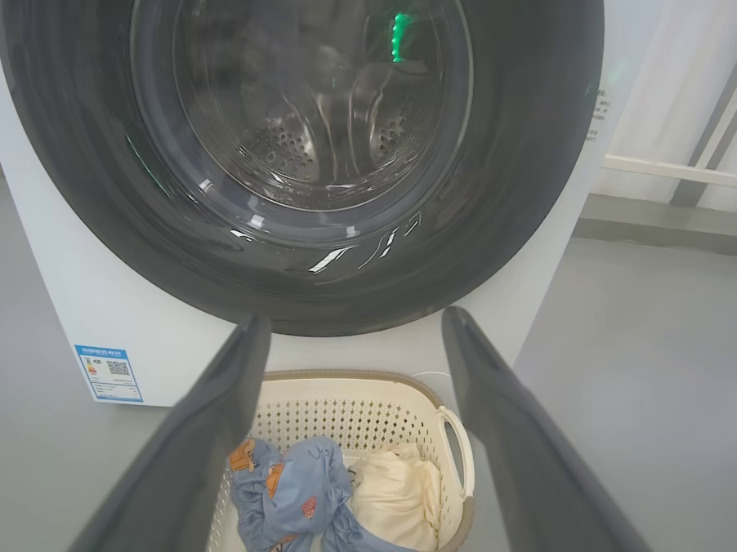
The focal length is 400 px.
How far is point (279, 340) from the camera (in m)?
0.508
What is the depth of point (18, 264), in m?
0.851
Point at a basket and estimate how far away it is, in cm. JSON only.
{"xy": [372, 410], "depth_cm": 54.6}
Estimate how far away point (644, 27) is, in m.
0.328
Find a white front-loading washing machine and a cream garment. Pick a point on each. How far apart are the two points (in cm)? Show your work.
White front-loading washing machine: at (303, 136), depth ≈ 42.0 cm
Cream garment: at (394, 504), depth ≈ 44.1 cm
Offset across the image ≈ 41.0 cm
Depth offset = 44.1 − 42.0 = 2.1 cm
Total distance = √(offset across the image² + depth offset²) = √(41.0² + 2.1²) = 41.1 cm
